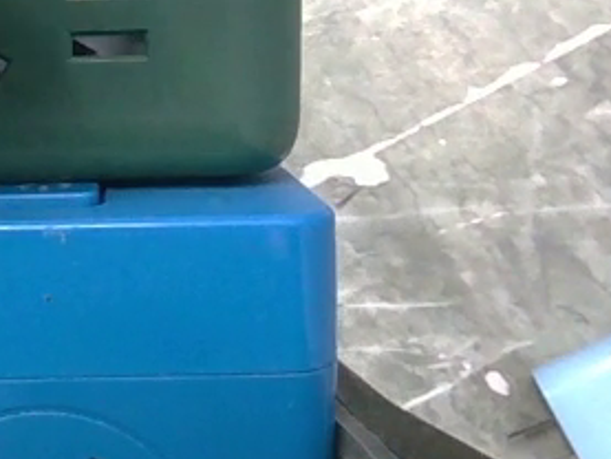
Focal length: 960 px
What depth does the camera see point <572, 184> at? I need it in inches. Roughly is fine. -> 13 inches
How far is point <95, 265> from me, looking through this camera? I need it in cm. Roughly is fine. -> 9 centimetres
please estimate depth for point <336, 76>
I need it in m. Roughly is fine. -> 0.33 metres
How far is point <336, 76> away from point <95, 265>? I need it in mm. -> 251 millimetres
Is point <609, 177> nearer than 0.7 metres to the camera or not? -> Yep
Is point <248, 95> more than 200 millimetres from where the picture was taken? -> Nope
